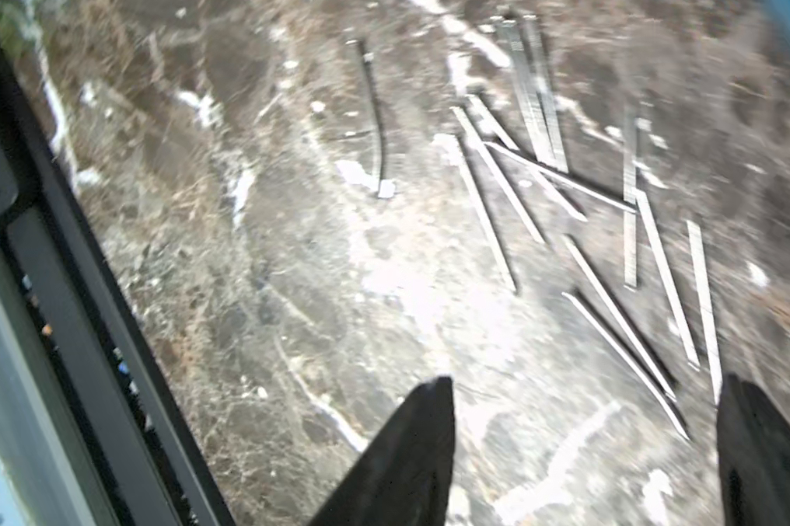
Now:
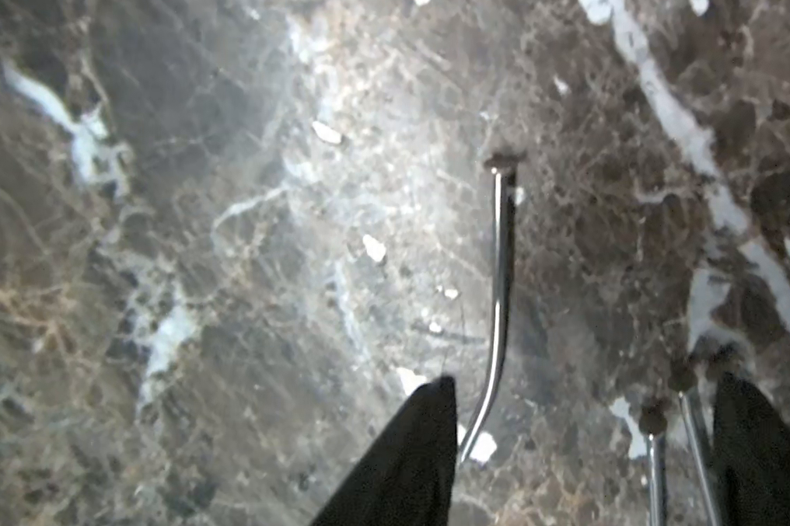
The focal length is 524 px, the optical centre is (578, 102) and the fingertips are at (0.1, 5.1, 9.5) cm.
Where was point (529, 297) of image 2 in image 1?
[385, 101]
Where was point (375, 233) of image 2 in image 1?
[317, 99]
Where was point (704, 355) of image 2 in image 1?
[468, 95]
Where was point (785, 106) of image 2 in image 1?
out of view
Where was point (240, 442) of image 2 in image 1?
[279, 233]
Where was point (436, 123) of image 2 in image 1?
[330, 41]
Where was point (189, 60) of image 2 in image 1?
[238, 58]
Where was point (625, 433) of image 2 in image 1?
[446, 152]
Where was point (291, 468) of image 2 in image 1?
[303, 239]
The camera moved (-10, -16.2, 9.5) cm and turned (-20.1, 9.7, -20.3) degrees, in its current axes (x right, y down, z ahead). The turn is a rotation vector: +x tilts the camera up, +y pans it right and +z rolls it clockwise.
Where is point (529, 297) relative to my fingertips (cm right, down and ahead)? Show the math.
Same point in image 1: (385, 101)
Lens distortion: small
Corrected for the turn = (385, 101) rotated by (20.1, -9.7, 20.3) degrees = (304, -196)
Disparity in y = -196 - 297 = -493 px
Pixels from centre = -196 - 102 = -298 px
Depth = (focal length * move down - pixels from centre * move ahead) / disparity = (524 * (-16.2) - (-298) * 9.5) / (-493) = (-8488.8 - (-2831)) / (-493) = -5657.8 / (-493) = 11.5 cm
Right of the camera ≈ -1.1 cm
Down from the camera ≈ 4.0 cm
Offset = (right, down, depth) - fingertips = (-1.1, 4.0, 11.5) - (0.1, 5.1, 9.5) = (-1.2, -1.1, 2.0) cm
Is that point where the fingertips would close? no
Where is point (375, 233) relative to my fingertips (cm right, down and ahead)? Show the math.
Same point in image 1: (317, 99)
Lens distortion: small
Corrected for the turn = (317, 99) rotated by (20.1, -9.7, 20.3) degrees = (218, -235)
Disparity in y = -235 - 233 = -468 px
Pixels from centre = -235 - 102 = -337 px
Depth = (focal length * move down - pixels from centre * move ahead) / disparity = (524 * (-16.2) - (-337) * 9.5) / (-468) = (-8488.8 - (-3201.5)) / (-468) = -5287.3 / (-468) = 11.3 cm
Right of the camera ≈ -4.4 cm
Down from the camera ≈ 2.6 cm
Offset = (right, down, depth) - fingertips = (-4.4, 2.6, 11.3) - (0.1, 5.1, 9.5) = (-4.5, -2.5, 1.8) cm
Is that point where the fingertips would close? no
